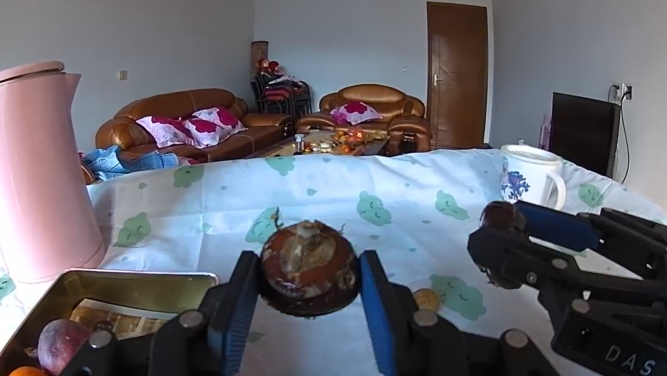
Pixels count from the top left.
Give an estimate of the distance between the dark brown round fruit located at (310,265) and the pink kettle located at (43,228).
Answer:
11.4 inches
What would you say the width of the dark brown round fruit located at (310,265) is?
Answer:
1.4 inches
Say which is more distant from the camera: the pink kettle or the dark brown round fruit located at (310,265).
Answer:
The pink kettle
